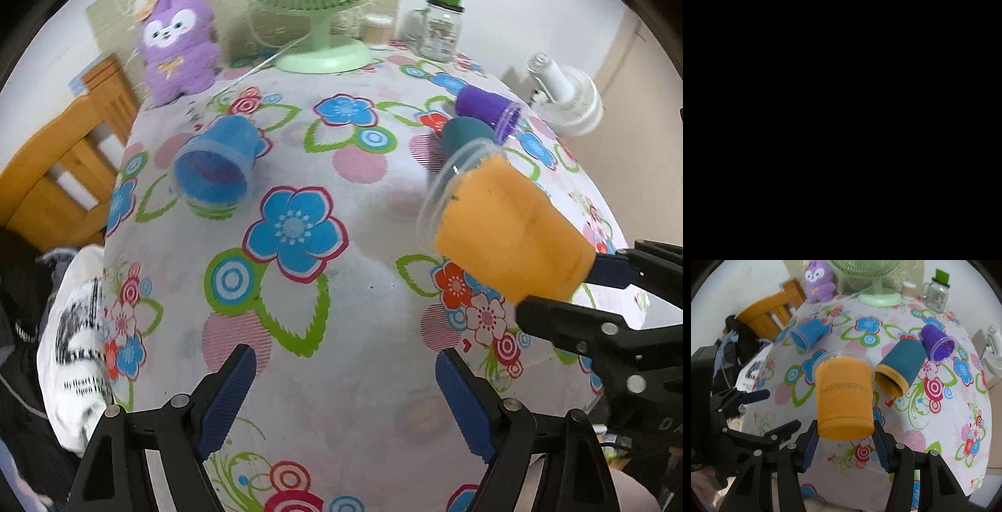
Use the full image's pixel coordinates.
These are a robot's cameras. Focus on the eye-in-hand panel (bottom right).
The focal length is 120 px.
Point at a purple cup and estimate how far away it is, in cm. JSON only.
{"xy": [938, 343], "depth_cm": 16.5}
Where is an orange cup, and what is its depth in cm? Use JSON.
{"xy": [844, 395], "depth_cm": 9.7}
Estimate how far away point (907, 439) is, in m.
0.176
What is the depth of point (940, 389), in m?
0.191
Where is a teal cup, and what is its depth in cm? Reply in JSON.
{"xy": [901, 364], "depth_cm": 16.7}
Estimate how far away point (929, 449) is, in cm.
15.9
